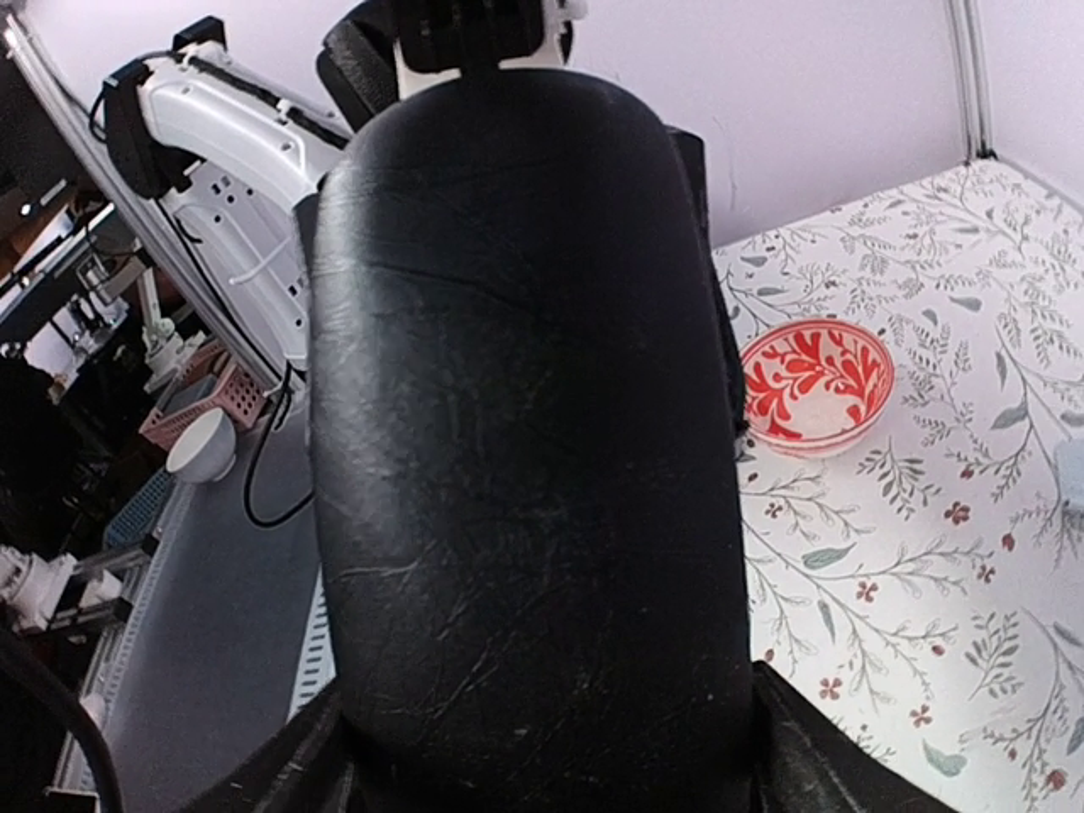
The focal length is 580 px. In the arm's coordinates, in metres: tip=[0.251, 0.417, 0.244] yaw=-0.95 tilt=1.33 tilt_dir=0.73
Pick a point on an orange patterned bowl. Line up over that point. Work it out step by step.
Orange patterned bowl: pixel (818, 373)
Spot straight below the gripper: (552, 698)
Error right in the picture ≈ 0.129 m
Error up in the picture ≈ 0.274 m
Picture right, in the arm's axes = (cos(yaw), sin(yaw)) = (cos(-0.95), sin(-0.95)) = (0.582, -0.813)
Picture up, in the arm's axes = (-sin(yaw), cos(yaw)) = (0.813, 0.582)
Move = error right * picture right + error up * picture up = 0.129 * (0.582, -0.813) + 0.274 * (0.813, 0.582) = (0.298, 0.055) m
New position = tip + move = (0.251, 0.417) + (0.298, 0.055) = (0.549, 0.472) m
Distance to move = sqrt(0.298^2 + 0.055^2) = 0.303 m
Lined up before moving (within 0.02 m)? 0.303 >= 0.02, so no
